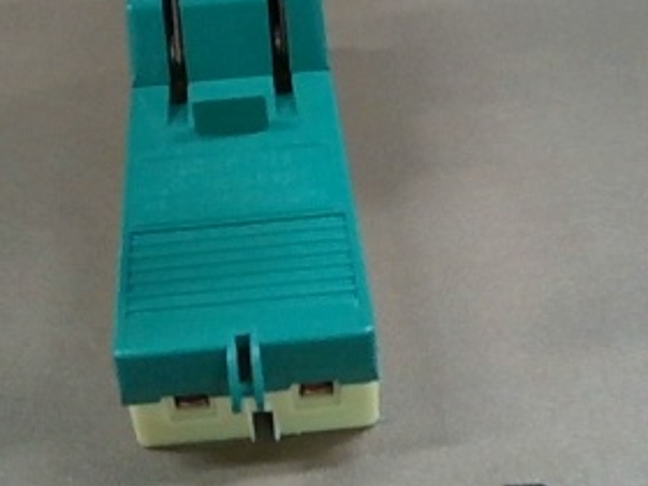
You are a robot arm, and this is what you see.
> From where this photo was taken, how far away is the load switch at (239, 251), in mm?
158 mm
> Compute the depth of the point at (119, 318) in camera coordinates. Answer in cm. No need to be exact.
15 cm
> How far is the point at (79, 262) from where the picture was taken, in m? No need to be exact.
0.20 m
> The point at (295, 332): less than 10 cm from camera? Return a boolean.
False
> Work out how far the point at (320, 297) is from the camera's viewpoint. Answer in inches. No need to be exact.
6 in
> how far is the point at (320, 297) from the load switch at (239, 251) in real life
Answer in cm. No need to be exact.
2 cm
